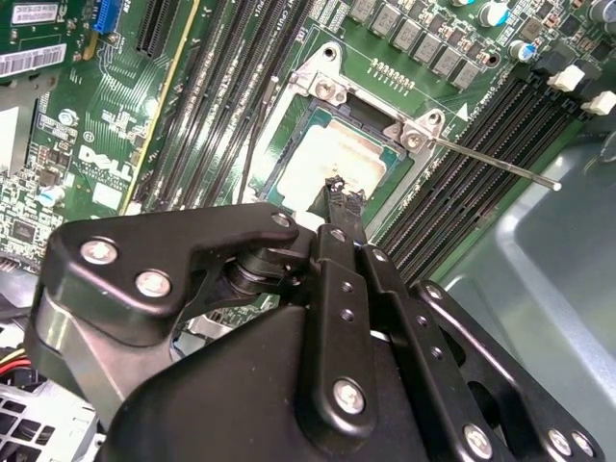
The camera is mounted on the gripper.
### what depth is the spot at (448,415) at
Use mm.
70

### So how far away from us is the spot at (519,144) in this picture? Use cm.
17.5

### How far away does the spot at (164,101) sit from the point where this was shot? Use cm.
14.1

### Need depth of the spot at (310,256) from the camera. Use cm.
11.6

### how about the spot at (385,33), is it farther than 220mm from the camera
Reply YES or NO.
NO.

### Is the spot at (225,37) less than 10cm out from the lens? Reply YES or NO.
NO.

